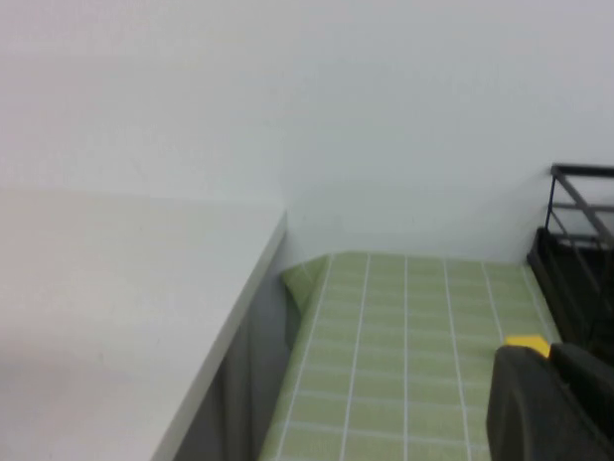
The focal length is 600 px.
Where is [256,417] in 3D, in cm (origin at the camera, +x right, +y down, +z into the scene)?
(-7.9, 29.5, 94.1)

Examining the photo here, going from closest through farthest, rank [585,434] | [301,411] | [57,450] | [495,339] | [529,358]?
[585,434], [529,358], [57,450], [301,411], [495,339]

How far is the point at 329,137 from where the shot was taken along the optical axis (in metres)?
0.770

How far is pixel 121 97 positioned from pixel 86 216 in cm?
16.3

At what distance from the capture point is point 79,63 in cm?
78.3

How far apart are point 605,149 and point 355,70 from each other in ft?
1.030

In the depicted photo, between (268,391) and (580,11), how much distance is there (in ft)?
2.173

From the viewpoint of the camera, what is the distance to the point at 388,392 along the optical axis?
1.762ft

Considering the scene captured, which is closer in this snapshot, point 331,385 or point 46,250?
point 331,385

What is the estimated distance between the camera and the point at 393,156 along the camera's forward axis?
766 millimetres

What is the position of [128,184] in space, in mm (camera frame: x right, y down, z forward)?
(-250, -65, 844)

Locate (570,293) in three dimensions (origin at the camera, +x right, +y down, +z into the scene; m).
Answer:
(0.283, 0.068, 0.650)

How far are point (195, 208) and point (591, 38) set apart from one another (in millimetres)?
531

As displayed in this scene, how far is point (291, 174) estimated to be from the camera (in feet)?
2.620

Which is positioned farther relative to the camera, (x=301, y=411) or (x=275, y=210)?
(x=275, y=210)

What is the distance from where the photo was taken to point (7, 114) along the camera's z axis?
827 millimetres

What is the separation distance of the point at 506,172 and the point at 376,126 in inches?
6.76

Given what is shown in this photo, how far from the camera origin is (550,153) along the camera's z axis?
736 mm

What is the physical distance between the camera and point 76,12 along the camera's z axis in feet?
2.487

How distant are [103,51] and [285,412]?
524 millimetres

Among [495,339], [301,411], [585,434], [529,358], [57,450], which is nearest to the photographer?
[585,434]

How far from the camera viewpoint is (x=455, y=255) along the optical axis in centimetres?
80.7

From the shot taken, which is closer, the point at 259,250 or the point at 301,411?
the point at 301,411
